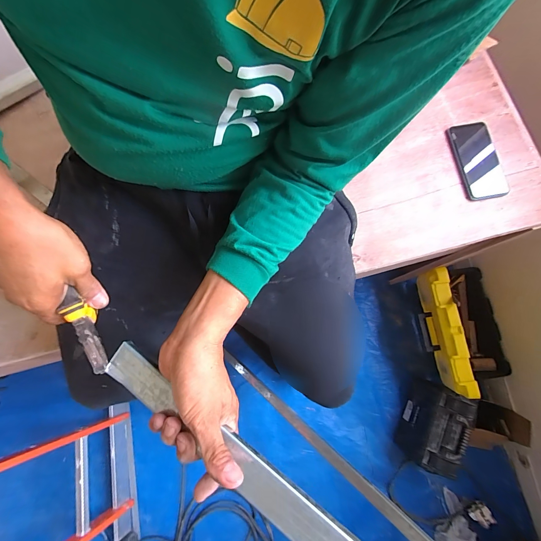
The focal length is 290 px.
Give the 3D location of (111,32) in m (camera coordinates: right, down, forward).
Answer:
(-0.112, -0.168, 0.203)

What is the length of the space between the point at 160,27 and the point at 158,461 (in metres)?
1.299

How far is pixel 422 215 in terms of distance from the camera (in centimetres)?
54.0

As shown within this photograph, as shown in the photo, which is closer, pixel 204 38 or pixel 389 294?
pixel 204 38

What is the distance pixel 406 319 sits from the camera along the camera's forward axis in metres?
1.156

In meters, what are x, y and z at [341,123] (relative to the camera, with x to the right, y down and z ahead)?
(0.064, -0.133, 0.260)

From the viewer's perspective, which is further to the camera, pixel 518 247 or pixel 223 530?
pixel 223 530

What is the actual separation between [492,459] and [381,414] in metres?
0.378

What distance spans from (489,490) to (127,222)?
52.41 inches

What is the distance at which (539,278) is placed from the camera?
24.91 inches

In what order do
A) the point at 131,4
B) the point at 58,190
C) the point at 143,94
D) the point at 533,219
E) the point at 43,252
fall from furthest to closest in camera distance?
the point at 533,219 > the point at 58,190 > the point at 43,252 > the point at 143,94 > the point at 131,4

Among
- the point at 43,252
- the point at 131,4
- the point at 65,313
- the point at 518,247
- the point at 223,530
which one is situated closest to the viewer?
the point at 131,4

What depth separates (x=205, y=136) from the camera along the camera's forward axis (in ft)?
0.923

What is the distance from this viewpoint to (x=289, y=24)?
0.187 meters

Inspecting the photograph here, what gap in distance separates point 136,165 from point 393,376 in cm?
112.3

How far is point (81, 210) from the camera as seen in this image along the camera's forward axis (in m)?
0.404

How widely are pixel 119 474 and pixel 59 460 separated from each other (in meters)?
0.268

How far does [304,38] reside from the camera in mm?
191

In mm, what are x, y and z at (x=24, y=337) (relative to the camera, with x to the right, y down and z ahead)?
(-434, 119, 506)

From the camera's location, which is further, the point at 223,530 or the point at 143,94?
the point at 223,530

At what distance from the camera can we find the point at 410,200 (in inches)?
21.47

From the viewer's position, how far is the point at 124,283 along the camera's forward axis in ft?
1.361

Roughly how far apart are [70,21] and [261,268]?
0.243m
